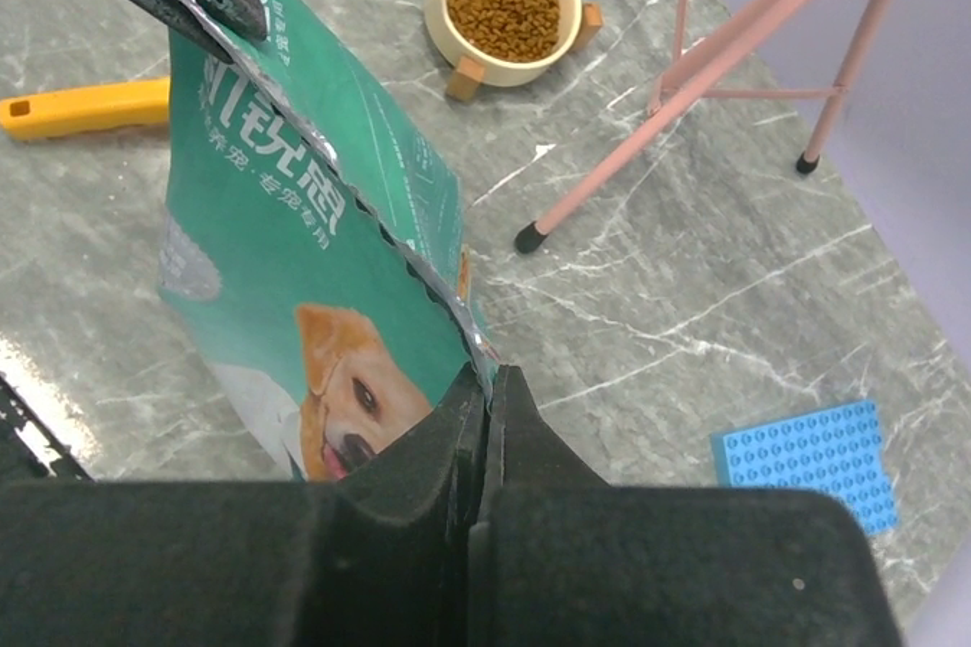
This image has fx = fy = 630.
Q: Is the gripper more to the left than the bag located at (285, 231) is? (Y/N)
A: N
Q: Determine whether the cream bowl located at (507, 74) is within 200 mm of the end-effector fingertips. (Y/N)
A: N
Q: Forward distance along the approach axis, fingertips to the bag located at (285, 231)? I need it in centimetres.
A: The bag located at (285, 231) is 5.6 cm ahead.
